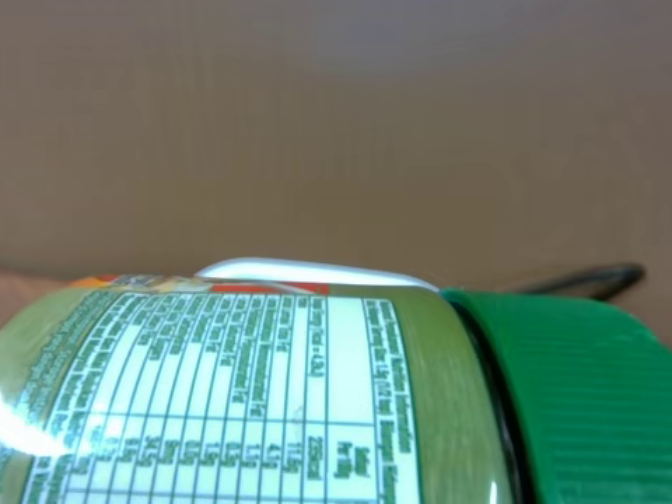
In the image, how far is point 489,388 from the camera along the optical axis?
0.074 meters

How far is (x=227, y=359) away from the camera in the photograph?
0.069 metres

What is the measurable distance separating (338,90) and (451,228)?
7.7 cm

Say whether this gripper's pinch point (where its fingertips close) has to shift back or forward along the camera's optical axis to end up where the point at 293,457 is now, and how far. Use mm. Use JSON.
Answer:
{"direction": "back", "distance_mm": 34}

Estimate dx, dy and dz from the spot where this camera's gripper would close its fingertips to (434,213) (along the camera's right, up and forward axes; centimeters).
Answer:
(4.7, 5.1, 10.2)

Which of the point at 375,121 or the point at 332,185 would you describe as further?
the point at 332,185

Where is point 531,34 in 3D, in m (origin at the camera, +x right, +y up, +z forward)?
(0.063, 0.070, 0.148)

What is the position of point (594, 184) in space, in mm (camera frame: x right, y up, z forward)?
(99, 26, 178)

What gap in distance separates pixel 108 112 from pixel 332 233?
0.110 metres

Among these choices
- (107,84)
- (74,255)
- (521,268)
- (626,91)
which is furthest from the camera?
(74,255)

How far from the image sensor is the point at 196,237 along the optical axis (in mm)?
225

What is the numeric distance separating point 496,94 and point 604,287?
4.08 inches

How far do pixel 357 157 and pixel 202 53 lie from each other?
7.1 centimetres

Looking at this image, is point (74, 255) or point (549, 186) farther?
point (74, 255)

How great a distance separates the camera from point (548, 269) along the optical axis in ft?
0.680

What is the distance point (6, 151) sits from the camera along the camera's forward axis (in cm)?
20.8

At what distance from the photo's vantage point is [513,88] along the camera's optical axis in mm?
160

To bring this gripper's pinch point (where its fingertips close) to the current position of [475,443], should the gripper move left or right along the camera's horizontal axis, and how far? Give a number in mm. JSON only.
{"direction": "right", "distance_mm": 26}

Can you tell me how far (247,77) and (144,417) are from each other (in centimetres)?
14.1

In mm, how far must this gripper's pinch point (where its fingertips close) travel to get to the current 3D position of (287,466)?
35

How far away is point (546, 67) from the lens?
0.154 metres

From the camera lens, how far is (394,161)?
7.23 inches

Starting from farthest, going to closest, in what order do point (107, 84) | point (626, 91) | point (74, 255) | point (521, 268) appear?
point (74, 255), point (521, 268), point (107, 84), point (626, 91)

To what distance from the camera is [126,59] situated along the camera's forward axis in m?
0.171

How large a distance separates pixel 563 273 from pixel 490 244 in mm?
36

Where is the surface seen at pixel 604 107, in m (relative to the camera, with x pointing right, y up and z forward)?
(0.092, 0.050, 0.160)

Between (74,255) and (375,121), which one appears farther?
(74,255)
